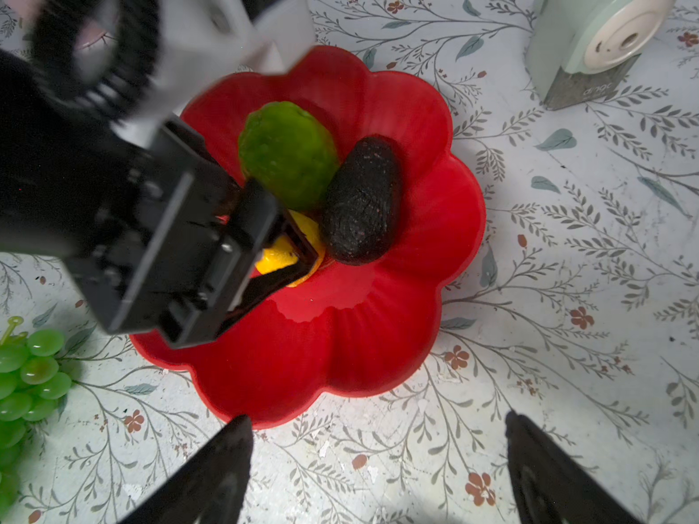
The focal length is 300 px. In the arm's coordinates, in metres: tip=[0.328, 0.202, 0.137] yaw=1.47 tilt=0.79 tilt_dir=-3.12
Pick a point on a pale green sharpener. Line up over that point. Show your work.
Pale green sharpener: at (591, 36)
Where the gripper would land: (399, 395)
Offset right in the picture ≈ 0.129 m
Offset up in the picture ≈ 0.201 m
Picture right, in the arm's axes = (cos(yaw), sin(yaw)) = (cos(1.47), sin(1.47)) = (0.101, 0.995)
Picture up, in the arm's axes = (-sin(yaw), cos(yaw)) = (-0.995, 0.101)
Move = offset right × picture right + offset up × picture up = 0.129 × (0.101, 0.995) + 0.201 × (-0.995, 0.101) = (-0.187, 0.149) m
New position = tip + move = (0.328, 0.202) + (-0.187, 0.149) = (0.141, 0.351) m
Distance to move = √((-0.187)² + 0.149²) = 0.239 m
Already lined up (within 0.02 m)? 0.239 ≥ 0.02, so no
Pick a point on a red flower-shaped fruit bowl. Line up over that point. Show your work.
Red flower-shaped fruit bowl: at (339, 335)
Where the gripper would land: (399, 395)
Offset right in the picture ≈ -0.041 m
Offset up in the picture ≈ 0.038 m
Picture right, in the arm's axes = (cos(yaw), sin(yaw)) = (cos(1.47), sin(1.47)) = (0.101, 0.995)
Picture up, in the arm's axes = (-sin(yaw), cos(yaw)) = (-0.995, 0.101)
Move = offset right × picture right + offset up × picture up = -0.041 × (0.101, 0.995) + 0.038 × (-0.995, 0.101) = (-0.042, -0.037) m
New position = tip + move = (0.328, 0.202) + (-0.042, -0.037) = (0.286, 0.165) m
Distance to move = √((-0.042)² + (-0.037)²) = 0.056 m
Already lined up (within 0.02 m)? 0.056 ≥ 0.02, so no
